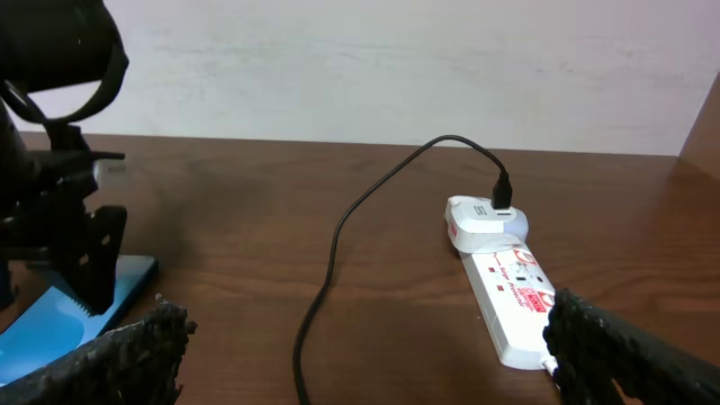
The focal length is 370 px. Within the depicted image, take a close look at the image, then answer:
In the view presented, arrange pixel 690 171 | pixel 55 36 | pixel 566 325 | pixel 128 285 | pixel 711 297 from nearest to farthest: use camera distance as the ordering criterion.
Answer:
pixel 566 325 → pixel 55 36 → pixel 128 285 → pixel 711 297 → pixel 690 171

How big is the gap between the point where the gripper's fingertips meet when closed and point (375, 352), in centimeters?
19.9

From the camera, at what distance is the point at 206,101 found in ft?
1.901

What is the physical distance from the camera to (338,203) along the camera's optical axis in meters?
0.456

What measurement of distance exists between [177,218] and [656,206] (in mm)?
601

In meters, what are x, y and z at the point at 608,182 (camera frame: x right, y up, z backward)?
(0.367, 0.027, -0.529)

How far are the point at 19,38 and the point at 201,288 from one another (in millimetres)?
215

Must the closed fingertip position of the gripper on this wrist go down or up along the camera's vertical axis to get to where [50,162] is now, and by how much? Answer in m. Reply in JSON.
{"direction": "up", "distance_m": 0.062}

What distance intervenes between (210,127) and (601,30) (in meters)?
0.615

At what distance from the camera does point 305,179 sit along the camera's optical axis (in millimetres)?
505

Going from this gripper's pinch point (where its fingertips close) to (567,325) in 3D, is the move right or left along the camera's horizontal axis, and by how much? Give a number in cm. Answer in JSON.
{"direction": "right", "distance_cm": 5.0}

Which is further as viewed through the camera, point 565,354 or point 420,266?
point 420,266

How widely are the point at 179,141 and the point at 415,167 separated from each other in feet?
1.280

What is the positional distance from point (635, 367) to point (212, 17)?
1.952 feet

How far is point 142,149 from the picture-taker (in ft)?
1.881

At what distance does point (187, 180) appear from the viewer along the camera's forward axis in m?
0.491

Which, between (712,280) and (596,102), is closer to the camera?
(712,280)

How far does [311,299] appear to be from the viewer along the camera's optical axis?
32.0 cm

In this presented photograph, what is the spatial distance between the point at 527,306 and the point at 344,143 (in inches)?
15.98

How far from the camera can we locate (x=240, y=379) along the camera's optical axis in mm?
255

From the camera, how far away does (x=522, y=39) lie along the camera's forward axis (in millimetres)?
531

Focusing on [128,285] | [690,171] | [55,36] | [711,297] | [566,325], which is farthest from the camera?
[690,171]

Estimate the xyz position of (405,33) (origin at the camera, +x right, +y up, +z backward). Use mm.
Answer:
(71, 243, -526)

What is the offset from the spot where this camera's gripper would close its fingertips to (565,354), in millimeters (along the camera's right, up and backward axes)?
(50, -2, 8)

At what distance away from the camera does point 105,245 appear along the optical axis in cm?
25.1

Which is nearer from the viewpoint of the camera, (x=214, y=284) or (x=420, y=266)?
(x=214, y=284)

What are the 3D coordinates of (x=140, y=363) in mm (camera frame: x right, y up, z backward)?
(-45, -34, -75)
